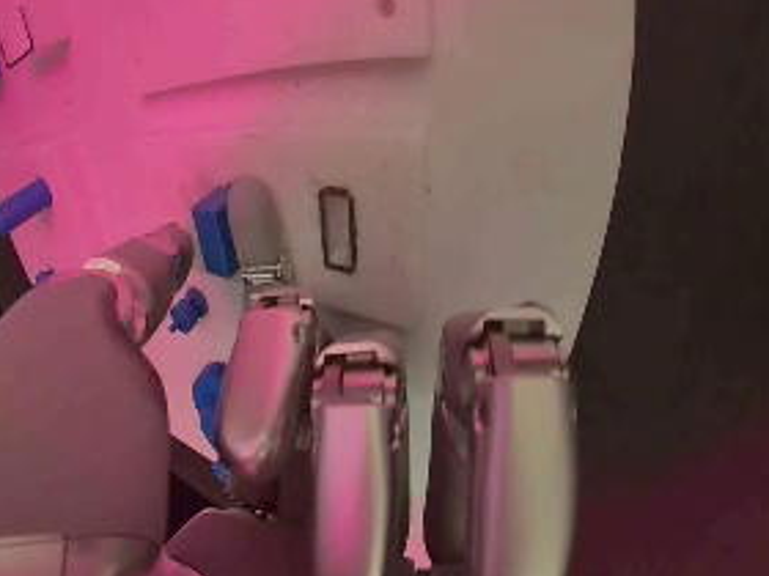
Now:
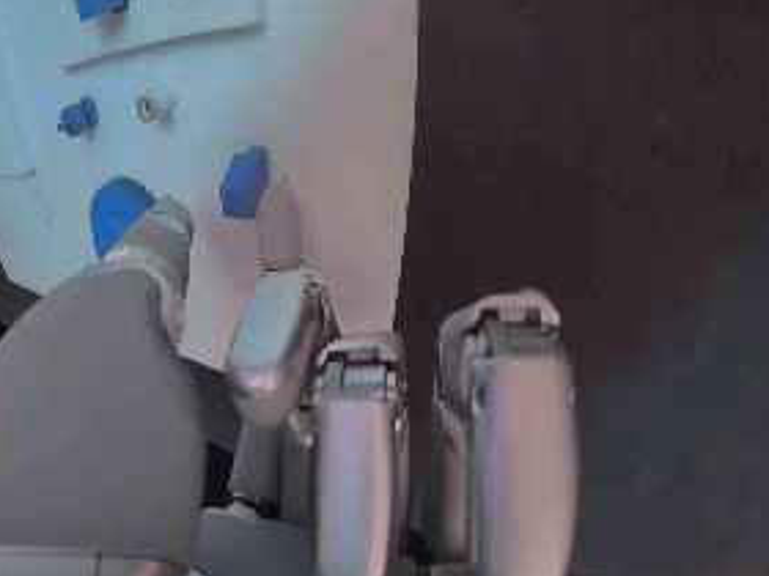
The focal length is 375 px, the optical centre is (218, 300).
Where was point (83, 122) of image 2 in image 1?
[193, 315]
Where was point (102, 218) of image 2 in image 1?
[205, 404]
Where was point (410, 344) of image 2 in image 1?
hidden
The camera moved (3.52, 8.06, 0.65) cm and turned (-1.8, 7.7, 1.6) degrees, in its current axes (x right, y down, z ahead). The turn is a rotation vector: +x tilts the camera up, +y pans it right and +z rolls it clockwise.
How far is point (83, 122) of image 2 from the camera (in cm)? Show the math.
In image 1: (193, 315)
Lens distortion: too large to triangulate
Depth ≈ 18.5 cm
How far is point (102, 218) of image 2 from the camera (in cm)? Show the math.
In image 1: (205, 404)
Lens distortion: too large to triangulate
Depth ≈ 21.0 cm
